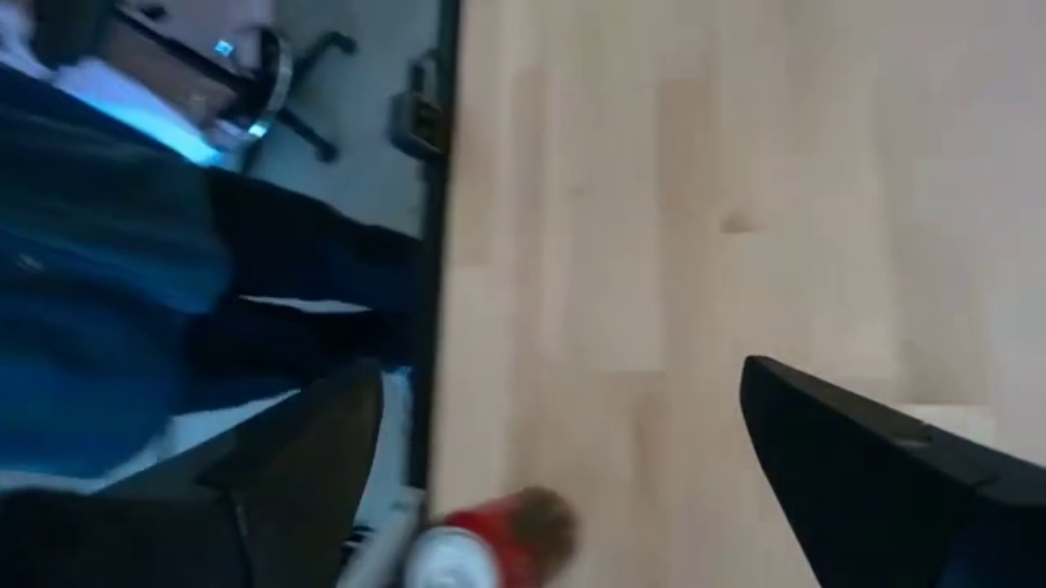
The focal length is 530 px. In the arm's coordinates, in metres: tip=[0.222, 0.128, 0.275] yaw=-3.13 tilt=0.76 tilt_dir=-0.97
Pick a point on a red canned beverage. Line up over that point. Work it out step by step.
Red canned beverage: at (502, 544)
Going straight down, the gripper lands at: (741, 416)
Offset right in the image ≈ -0.113 m
Offset up in the image ≈ -0.068 m
Image right, in the arm's axes = (cos(yaw), sin(yaw)) = (cos(-3.13), sin(-3.13)) = (-1.000, -0.012)
Image up, in the arm's axes = (-sin(yaw), cos(yaw)) = (0.012, -1.000)
Move = offset right × image right + offset up × image up = -0.113 × (-1.000, -0.012) + (-0.068) × (0.012, -1.000) = (0.112, 0.069) m
Goal = tip + move = (0.222, 0.128) + (0.112, 0.069) = (0.334, 0.197) m
Distance to move = √(0.112² + 0.069²) = 0.132 m
Lined up before the move (within 0.02 m)? 0.132 ≥ 0.02, so no
